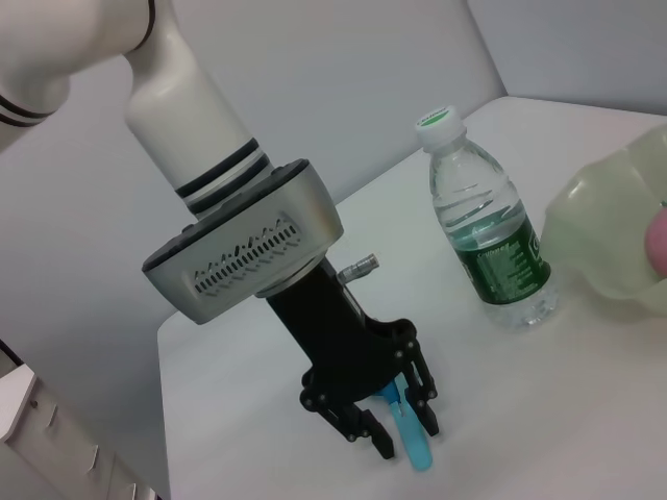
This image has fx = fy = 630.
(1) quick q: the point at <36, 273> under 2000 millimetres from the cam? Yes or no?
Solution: yes
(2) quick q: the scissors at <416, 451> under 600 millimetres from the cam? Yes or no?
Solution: yes
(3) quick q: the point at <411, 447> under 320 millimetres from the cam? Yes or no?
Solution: no
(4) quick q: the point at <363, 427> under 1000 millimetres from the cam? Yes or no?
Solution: yes
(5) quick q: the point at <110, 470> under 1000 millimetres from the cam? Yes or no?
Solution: no
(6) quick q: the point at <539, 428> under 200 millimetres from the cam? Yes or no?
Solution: no
